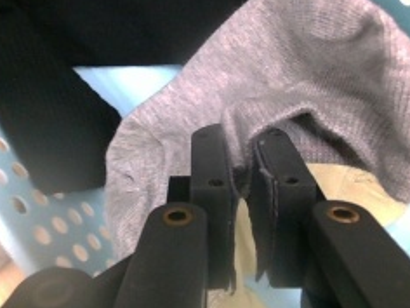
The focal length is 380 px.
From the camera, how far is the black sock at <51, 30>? roughly 8.1 inches
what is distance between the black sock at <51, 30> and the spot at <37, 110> roughly 1.9 inches
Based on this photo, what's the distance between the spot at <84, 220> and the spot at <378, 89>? roughly 5.8 inches
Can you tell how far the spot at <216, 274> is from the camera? roughly 3.2 inches
